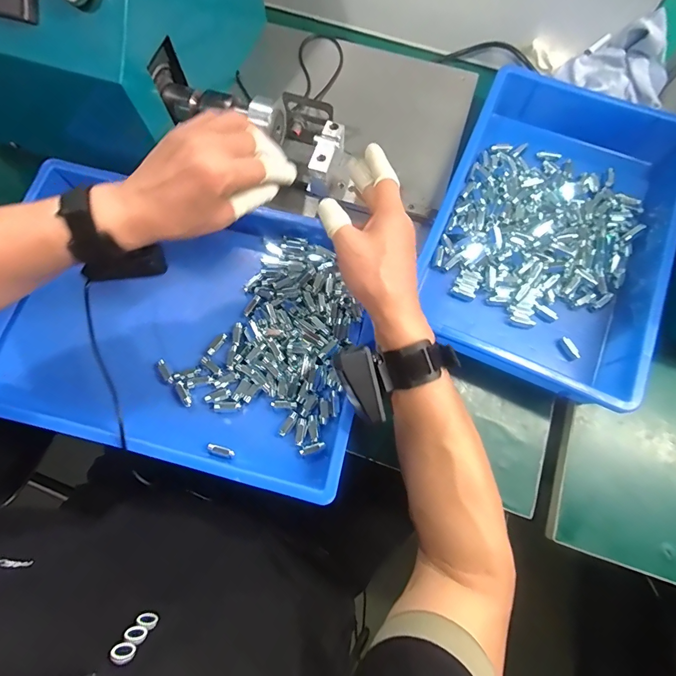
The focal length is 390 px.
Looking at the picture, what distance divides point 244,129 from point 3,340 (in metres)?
0.36

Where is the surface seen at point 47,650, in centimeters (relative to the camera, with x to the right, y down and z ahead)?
(-14.2, 15.2, 18.8)

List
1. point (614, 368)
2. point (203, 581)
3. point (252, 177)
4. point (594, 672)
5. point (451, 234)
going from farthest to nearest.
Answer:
point (594, 672)
point (451, 234)
point (614, 368)
point (252, 177)
point (203, 581)

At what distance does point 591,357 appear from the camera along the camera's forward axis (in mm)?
432

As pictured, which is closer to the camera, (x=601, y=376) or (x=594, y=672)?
(x=601, y=376)

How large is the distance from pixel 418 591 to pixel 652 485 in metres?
0.28

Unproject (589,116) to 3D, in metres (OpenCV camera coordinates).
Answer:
(0.321, -0.282, 0.494)

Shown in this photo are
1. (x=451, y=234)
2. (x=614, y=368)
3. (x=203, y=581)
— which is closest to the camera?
(x=203, y=581)

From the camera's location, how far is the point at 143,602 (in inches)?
9.54

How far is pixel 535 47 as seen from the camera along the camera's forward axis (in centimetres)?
50.0

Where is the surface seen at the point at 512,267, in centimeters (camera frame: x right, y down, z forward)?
(20.1, -8.2, 44.7)

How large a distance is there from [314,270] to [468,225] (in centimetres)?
19.2

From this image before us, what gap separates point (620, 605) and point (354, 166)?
0.79 m

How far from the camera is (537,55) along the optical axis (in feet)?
1.65

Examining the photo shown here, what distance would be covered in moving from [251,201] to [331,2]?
1.384 feet

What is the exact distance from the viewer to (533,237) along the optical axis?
438mm

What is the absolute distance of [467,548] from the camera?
0.977 ft

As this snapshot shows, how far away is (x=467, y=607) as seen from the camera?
28.8 cm

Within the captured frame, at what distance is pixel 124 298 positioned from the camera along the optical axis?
0.44m

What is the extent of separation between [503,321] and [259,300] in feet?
0.93

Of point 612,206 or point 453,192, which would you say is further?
point 612,206

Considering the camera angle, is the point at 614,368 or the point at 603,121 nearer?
the point at 614,368

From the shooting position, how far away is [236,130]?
0.32 metres
